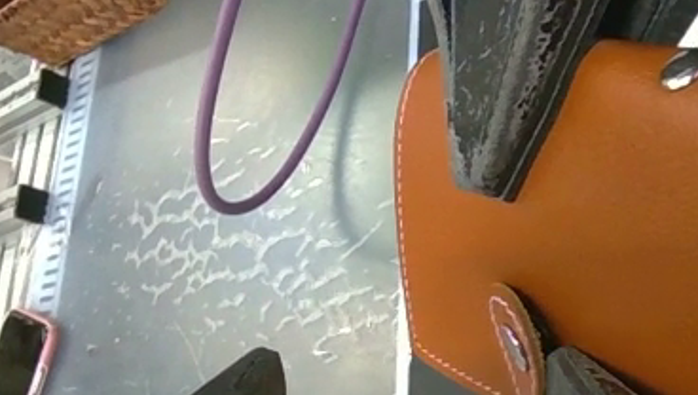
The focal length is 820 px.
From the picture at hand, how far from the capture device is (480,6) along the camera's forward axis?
133mm

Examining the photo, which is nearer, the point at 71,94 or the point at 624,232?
the point at 624,232

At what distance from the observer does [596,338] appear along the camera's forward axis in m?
0.123

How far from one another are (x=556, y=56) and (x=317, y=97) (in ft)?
1.290

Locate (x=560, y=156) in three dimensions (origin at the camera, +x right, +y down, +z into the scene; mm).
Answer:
(33, -6, 127)

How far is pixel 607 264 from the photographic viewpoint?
0.118m

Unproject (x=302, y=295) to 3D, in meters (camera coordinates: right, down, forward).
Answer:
(-0.025, 0.055, 0.463)

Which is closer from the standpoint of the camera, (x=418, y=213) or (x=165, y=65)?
(x=418, y=213)

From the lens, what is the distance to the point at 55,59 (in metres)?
0.749

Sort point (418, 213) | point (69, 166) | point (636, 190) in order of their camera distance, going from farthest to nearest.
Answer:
point (69, 166) > point (418, 213) > point (636, 190)

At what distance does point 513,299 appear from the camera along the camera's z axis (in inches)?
5.55

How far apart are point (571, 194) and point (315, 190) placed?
362mm

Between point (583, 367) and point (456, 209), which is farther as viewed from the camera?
point (456, 209)

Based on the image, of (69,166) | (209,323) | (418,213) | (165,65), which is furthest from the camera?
(69,166)

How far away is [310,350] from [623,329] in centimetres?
34.0

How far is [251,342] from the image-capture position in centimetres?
47.9

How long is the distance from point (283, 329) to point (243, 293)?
4.6cm

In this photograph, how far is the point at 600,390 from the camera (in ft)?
0.361

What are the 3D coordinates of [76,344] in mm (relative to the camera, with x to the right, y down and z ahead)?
(-197, 108, 607)

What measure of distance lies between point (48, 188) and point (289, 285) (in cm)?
32.6

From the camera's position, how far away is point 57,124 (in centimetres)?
73.4

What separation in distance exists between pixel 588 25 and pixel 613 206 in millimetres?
26

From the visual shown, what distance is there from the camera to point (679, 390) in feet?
0.355
